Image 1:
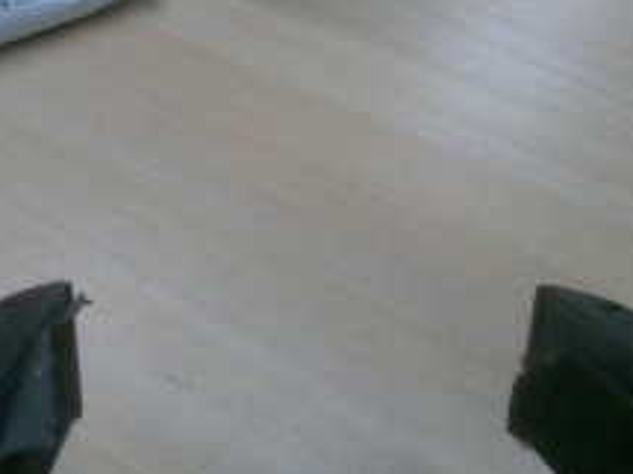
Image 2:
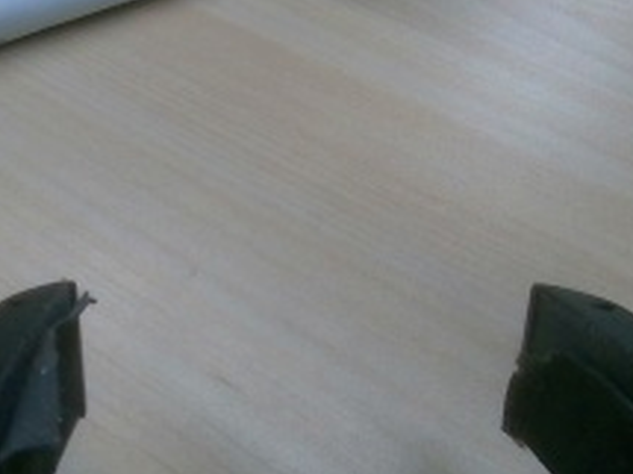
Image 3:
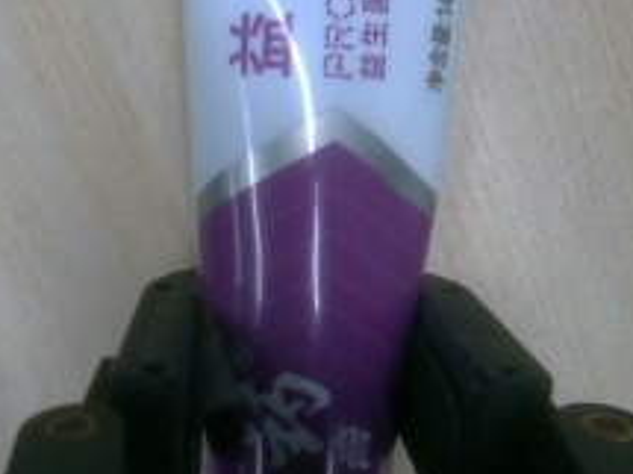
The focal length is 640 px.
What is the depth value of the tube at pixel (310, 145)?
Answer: 77 mm.
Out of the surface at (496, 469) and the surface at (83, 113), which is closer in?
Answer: The surface at (496, 469).
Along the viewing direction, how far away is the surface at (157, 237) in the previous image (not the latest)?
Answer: 151 mm.
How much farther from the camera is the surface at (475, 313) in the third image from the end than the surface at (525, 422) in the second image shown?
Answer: 53 mm.
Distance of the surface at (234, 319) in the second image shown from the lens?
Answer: 140 mm.
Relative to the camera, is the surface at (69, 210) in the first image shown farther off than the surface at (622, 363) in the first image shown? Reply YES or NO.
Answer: YES.
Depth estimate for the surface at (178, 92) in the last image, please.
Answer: 101 mm.
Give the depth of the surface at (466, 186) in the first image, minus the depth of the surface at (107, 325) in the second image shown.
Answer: 31 mm.
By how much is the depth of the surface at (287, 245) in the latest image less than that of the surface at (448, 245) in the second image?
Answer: 77 mm.
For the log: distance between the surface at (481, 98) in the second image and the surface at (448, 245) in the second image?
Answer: 52 mm.
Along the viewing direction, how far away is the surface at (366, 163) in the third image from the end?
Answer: 171 mm.
